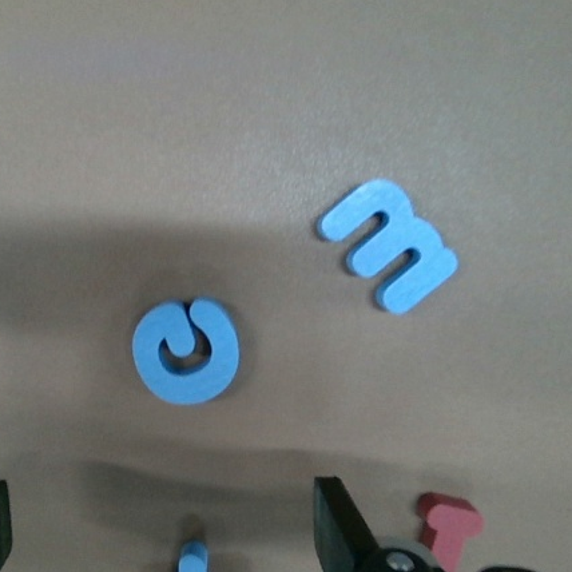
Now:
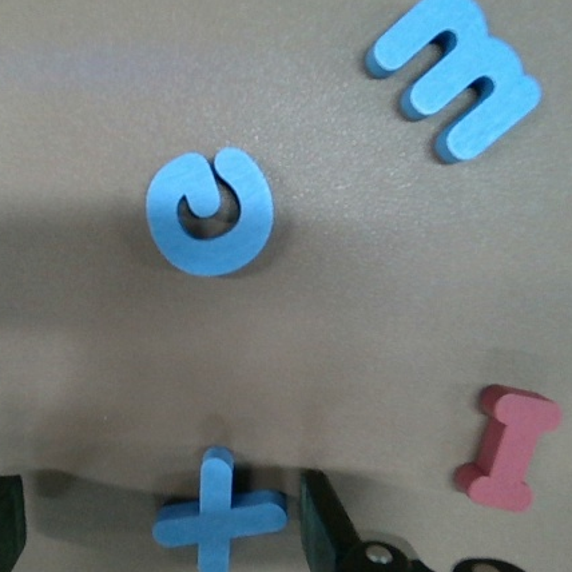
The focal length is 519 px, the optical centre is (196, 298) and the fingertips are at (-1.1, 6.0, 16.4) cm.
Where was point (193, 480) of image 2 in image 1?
[172, 569]
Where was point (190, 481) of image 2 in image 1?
[169, 570]
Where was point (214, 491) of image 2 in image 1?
out of view
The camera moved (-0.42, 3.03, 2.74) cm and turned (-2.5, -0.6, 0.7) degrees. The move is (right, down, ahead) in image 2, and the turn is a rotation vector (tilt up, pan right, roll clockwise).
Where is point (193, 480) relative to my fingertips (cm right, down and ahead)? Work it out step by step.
In image 1: (172, 569)
Lens distortion: small
Without the rotation = (172, 569) rotated by (2.5, 0.6, -0.7) degrees = (181, 541)
Shift in y = 541 − 480 = 61 px
Pixels from centre = 541 − 298 = 243 px
Depth = (focal length × move down − pixels from centre × move ahead) / shift = (519 × 3.03 − 243 × 2.74) / 61 = (1572.57 − 665.82) / 61 = 906.75 / 61 = 14.9 cm
Right of the camera = (x − centre x) × depth / focal length = (193 − 196) × 14.9 / 519 = -0.1 cm
Down from the camera = (y − centre y) × depth / focal length = (480 − 298) × 14.9 / 519 = 5.2 cm
Offset = (right, down, depth) − fingertips = (-0.1, 5.2, 14.9) − (-1.1, 6.0, 16.4) = (1.0, -0.8, -1.5) cm
Between the fingers? yes
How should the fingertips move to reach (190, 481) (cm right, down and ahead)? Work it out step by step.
In image 1: (169, 570)
Lens distortion: small
Without the rotation = (169, 570) rotated by (2.5, 0.6, -0.7) degrees = (178, 542)
Shift in y = 542 − 481 = 61 px
Pixels from centre = 542 − 298 = 244 px
Depth = (focal length × move down − pixels from centre × move ahead) / shift = (519 × 3.03 − 244 × 2.74) / 61 = (1572.57 − 668.56) / 61 = 904.01 / 61 = 14.8 cm
Right of the camera = (x − centre x) × depth / focal length = (190 − 196) × 14.8 / 519 = -0.2 cm
Down from the camera = (y − centre y) × depth / focal length = (481 − 298) × 14.8 / 519 = 5.2 cm
Offset = (right, down, depth) − fingertips = (-0.2, 5.2, 14.8) − (-1.1, 6.0, 16.4) = (0.9, -0.8, -1.6) cm
Between the fingers? yes
